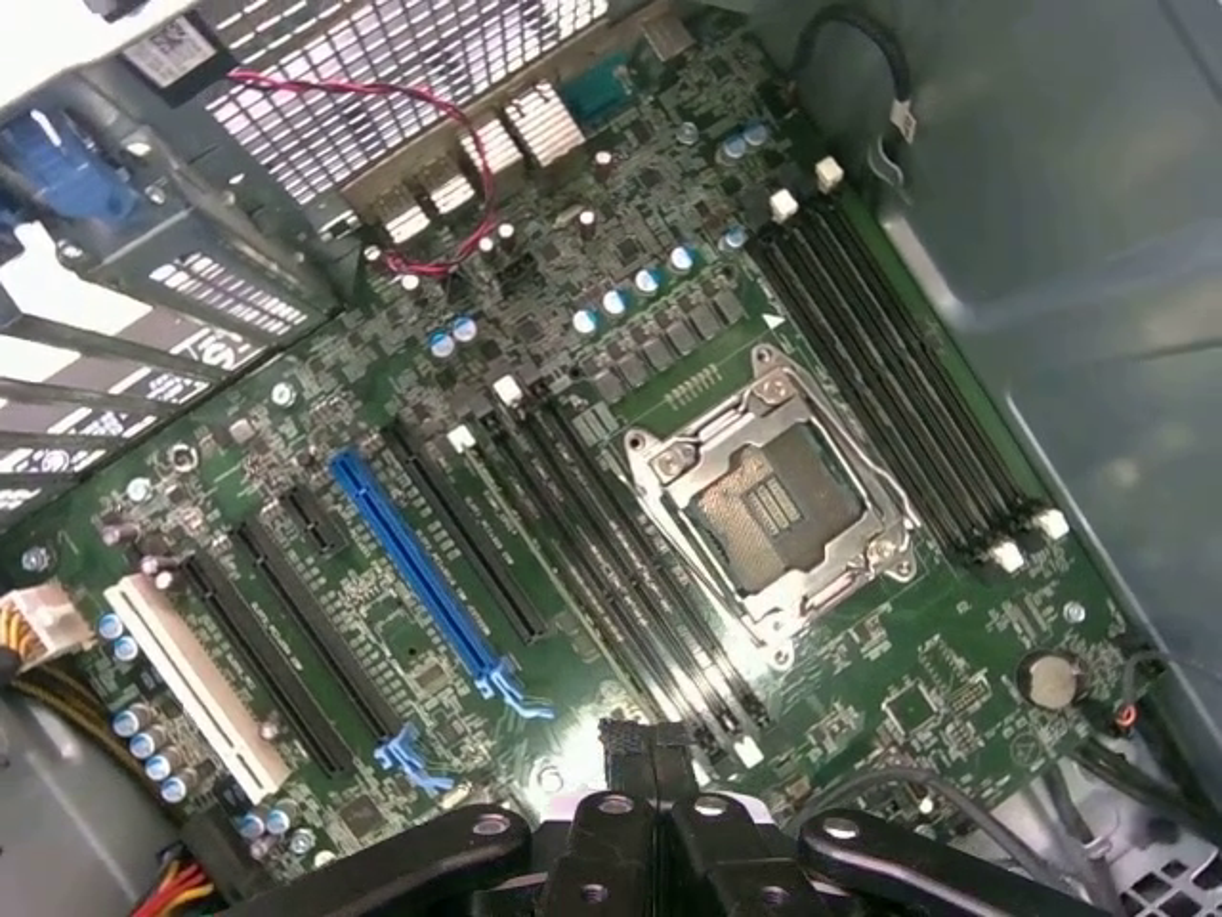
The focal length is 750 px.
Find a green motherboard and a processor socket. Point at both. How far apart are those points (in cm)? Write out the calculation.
Green motherboard: at (493, 447), depth ~ 26.9 cm
Processor socket: at (770, 495), depth ~ 27.6 cm
Offset in the image plane ~ 10.2 cm
Depth offset = 27.6 - 26.9 = 0.7 cm
Straight-line distance = sqrt(offset in the image plane**2 + depth offset**2) = sqrt(10.2**2 + 0.7**2) = 10.2 cm
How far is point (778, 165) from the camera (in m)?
0.278
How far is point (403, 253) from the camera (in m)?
0.265
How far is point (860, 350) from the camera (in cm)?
27.7
